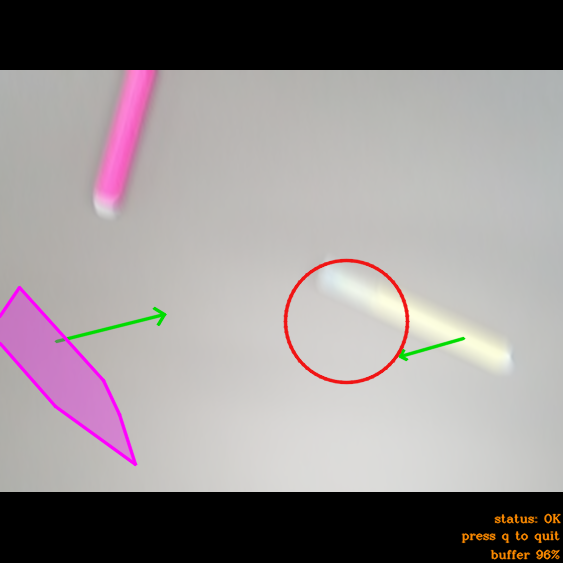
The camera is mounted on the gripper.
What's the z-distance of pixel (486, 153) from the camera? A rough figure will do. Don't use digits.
Seventeen inches
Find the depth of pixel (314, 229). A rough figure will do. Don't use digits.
Seventeen inches
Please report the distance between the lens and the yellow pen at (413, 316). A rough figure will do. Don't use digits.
Eighteen inches
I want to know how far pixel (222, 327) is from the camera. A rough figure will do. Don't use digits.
Seventeen inches
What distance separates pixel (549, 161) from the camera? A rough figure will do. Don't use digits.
Seventeen inches
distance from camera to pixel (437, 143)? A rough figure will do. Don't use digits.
Seventeen inches
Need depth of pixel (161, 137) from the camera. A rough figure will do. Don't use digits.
Sixteen inches
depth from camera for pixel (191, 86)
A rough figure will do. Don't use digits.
Sixteen inches
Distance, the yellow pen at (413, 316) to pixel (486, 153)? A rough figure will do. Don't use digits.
Four inches
